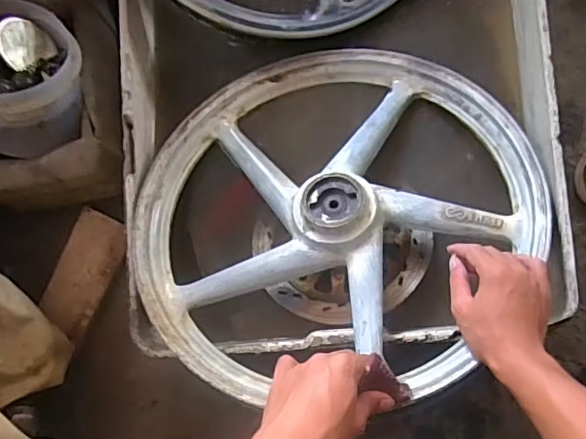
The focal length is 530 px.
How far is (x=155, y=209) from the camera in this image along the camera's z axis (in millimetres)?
639

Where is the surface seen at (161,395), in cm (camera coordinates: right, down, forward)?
(-17.0, 23.6, 69.7)

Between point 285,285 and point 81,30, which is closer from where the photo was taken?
point 285,285

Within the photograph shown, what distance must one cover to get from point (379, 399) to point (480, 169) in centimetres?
31.6

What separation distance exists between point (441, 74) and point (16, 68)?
48.3 centimetres

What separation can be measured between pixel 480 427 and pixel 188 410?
14.89 inches

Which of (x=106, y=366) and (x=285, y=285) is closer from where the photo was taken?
(x=285, y=285)

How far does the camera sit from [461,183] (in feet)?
2.078

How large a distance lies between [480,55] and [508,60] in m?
0.036

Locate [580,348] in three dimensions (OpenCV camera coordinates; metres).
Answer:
(0.355, 0.159, 0.607)

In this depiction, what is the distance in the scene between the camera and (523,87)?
0.636 metres

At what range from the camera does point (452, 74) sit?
2.093 ft

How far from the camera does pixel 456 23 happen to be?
0.707 meters

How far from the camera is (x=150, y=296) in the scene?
1.876 ft

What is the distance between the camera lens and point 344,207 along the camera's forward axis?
57.2cm

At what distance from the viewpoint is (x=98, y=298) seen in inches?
28.83

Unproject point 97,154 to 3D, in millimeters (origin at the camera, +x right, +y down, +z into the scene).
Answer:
(-231, -73, 691)

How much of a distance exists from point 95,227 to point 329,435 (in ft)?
1.604

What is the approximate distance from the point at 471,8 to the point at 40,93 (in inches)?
20.53

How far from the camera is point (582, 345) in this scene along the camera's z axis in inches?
23.91
